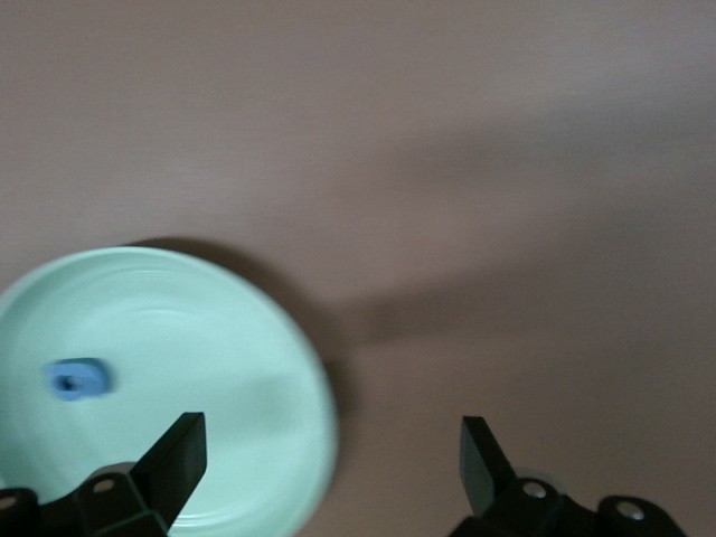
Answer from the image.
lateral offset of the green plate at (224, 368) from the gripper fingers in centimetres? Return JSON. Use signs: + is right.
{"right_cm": -6.9}

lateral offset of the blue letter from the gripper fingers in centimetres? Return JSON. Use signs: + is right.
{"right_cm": -15.3}

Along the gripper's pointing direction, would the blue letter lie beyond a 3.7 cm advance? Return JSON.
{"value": true}

